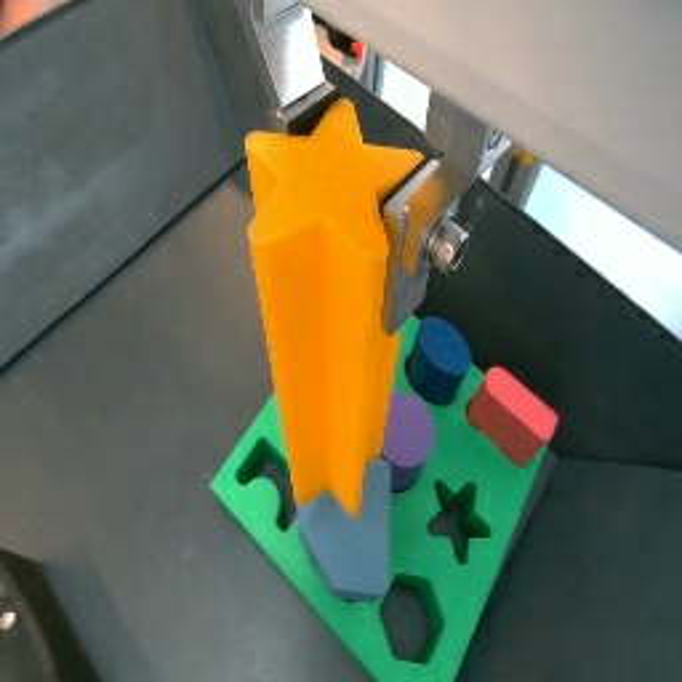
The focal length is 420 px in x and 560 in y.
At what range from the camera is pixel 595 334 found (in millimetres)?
369

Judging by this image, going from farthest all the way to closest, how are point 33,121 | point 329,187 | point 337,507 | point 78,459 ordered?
point 33,121, point 78,459, point 337,507, point 329,187

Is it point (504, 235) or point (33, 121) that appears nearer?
point (504, 235)

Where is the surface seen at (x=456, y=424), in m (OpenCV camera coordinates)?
(0.118, 0.060, 0.398)

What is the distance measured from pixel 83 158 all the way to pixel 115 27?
0.127 m

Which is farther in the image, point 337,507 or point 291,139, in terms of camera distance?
point 337,507

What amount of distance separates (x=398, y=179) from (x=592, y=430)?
1.232 feet

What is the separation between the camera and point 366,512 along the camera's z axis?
265 mm

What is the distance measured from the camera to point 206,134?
56.4cm

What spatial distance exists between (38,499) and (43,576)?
59mm

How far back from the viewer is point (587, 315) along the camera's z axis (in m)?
0.368

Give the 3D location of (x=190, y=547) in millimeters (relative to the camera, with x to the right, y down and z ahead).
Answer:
(-137, 149, 396)

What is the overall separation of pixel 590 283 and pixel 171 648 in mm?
437

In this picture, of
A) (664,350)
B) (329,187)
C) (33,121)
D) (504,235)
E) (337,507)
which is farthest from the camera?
(33,121)

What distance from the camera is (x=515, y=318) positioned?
16.47 inches

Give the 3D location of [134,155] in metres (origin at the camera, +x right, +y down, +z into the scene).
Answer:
(-0.249, -0.174, 0.517)

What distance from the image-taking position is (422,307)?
502mm

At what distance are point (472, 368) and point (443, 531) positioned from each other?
124 millimetres

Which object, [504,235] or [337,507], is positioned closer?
[337,507]

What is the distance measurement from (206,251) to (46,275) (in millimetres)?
179

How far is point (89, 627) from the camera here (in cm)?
36.8

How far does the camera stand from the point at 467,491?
15.36 inches

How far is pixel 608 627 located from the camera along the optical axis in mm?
311
